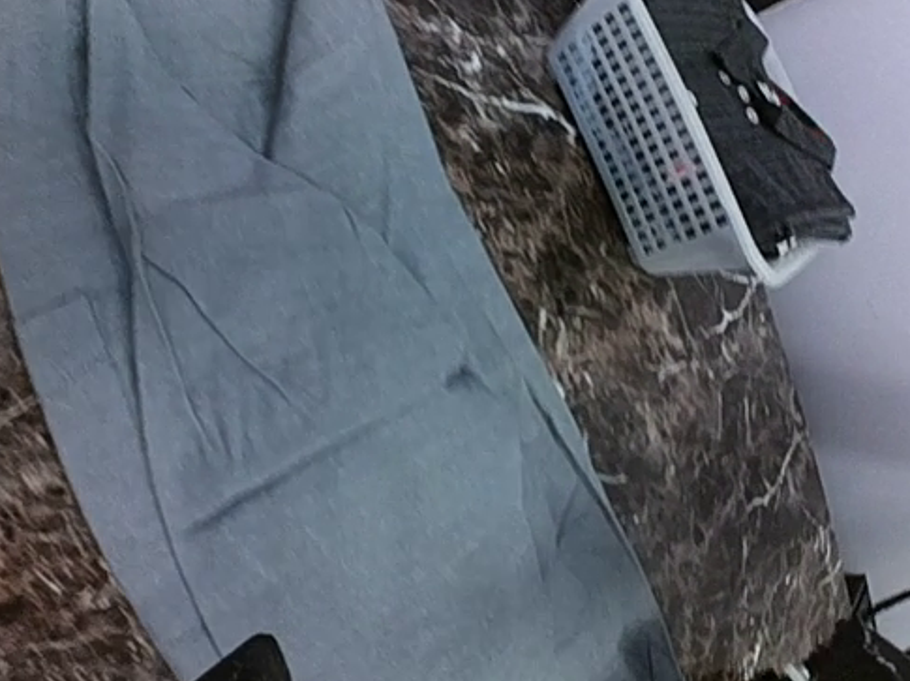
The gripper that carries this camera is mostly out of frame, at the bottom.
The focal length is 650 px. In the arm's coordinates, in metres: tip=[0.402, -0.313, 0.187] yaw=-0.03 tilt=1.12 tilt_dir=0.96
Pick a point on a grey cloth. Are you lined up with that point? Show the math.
Grey cloth: at (321, 447)
Spot straight below the gripper: (219, 621)
Error right in the image ~ 0.035 m
Error up in the image ~ 0.072 m
Image right, in the arm's axes = (cos(yaw), sin(yaw)) = (cos(-0.03), sin(-0.03)) = (1.000, -0.030)
Image up, in the arm's axes = (-sin(yaw), cos(yaw)) = (0.030, 1.000)
Move = error right * image right + error up * image up = 0.035 * (1.000, -0.030) + 0.072 * (0.030, 1.000) = (0.037, 0.071) m
Target = tip + move = (0.402, -0.313) + (0.037, 0.071) = (0.439, -0.242) m
Distance to move = sqrt(0.037**2 + 0.071**2) = 0.080 m
Lined up (within 0.02 m)? 0.080 >= 0.02, so no
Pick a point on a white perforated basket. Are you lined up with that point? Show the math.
White perforated basket: at (633, 105)
Spot straight below the gripper: (219, 621)
Error right in the image ~ 0.192 m
Error up in the image ~ 0.325 m
Image right, in the arm's axes = (cos(yaw), sin(yaw)) = (cos(-0.03), sin(-0.03)) = (1.000, -0.030)
Image up, in the arm's axes = (-sin(yaw), cos(yaw)) = (0.030, 1.000)
Move = error right * image right + error up * image up = 0.192 * (1.000, -0.030) + 0.325 * (0.030, 1.000) = (0.202, 0.319) m
Target = tip + move = (0.402, -0.313) + (0.202, 0.319) = (0.604, 0.006) m
Distance to move = sqrt(0.202**2 + 0.319**2) = 0.378 m
Lined up (within 0.02 m)? 0.378 >= 0.02, so no
